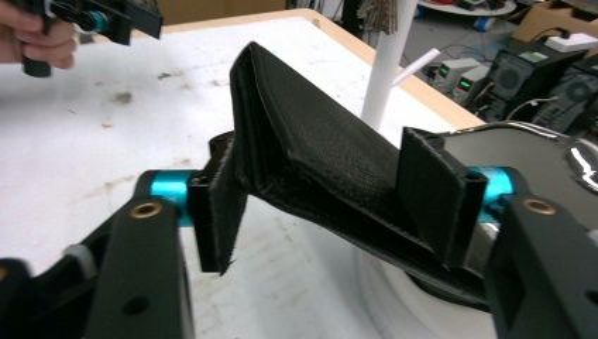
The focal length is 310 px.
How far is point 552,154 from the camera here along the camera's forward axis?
0.174m

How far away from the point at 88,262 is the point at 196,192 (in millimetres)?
28

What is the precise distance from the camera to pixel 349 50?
516 mm

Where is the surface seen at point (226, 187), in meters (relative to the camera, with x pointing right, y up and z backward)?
(-0.020, -0.005, -0.085)

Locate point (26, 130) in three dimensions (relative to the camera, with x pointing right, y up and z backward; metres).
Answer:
(-0.286, 0.041, -0.319)

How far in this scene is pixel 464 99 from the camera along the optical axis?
4.900 feet

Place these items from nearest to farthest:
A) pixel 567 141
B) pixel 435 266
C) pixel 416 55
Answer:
pixel 435 266 < pixel 567 141 < pixel 416 55

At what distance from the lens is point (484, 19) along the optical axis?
7.550ft

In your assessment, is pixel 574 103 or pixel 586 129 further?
pixel 586 129

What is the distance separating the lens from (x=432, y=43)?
2121mm

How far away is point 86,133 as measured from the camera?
0.321 meters

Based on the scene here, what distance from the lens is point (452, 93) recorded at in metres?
1.592

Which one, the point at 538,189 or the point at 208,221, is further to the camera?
the point at 538,189

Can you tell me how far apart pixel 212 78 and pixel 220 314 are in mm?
313

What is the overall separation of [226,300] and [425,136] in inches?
6.70

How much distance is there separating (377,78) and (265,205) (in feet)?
0.461

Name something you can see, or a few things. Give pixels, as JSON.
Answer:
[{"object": "folded black cloth", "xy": [332, 177]}]

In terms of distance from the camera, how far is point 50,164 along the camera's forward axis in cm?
28.7
